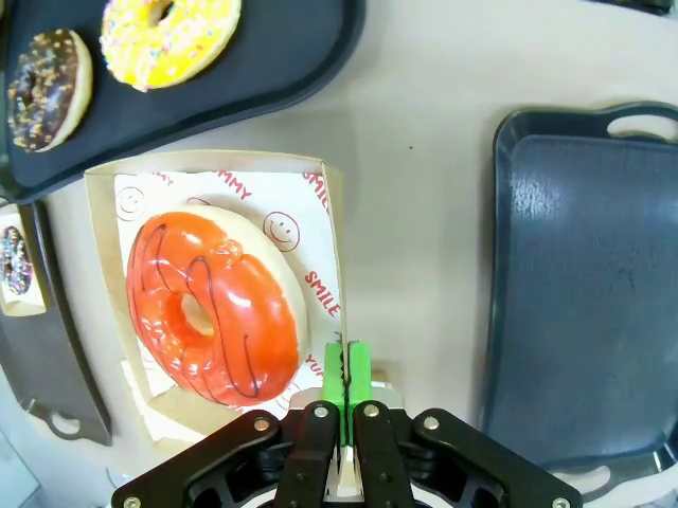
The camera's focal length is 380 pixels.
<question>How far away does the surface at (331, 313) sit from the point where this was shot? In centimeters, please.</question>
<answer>15.8</answer>
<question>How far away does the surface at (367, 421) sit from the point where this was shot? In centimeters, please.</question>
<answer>9.8</answer>
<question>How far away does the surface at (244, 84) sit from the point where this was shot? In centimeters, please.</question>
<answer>29.1</answer>
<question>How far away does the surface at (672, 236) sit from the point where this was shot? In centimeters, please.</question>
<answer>25.1</answer>
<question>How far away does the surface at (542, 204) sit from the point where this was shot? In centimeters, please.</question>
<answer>27.1</answer>
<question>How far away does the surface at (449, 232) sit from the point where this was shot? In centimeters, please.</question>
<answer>29.9</answer>
